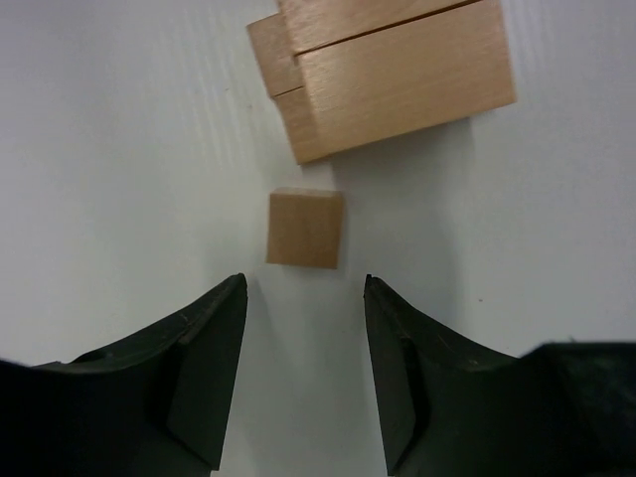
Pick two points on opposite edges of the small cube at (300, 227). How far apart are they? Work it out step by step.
Real size ≈ 2.5 cm
Edge pixels: (268, 226), (342, 230)
Size in pixels = √((342 − 268)² + (230 − 226)²) = 74 px
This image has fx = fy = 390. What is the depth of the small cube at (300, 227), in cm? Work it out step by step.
Depth = focal length × real size / size in pixels = 390 × 2.5 / 74 = 13.2 cm
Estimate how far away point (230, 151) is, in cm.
14.9
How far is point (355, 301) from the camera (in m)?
0.160
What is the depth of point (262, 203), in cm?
15.3
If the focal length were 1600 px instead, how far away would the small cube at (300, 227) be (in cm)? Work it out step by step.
Depth = focal length × real size / size in pixels = 1600 × 2.5 / 74 = 54.1 cm
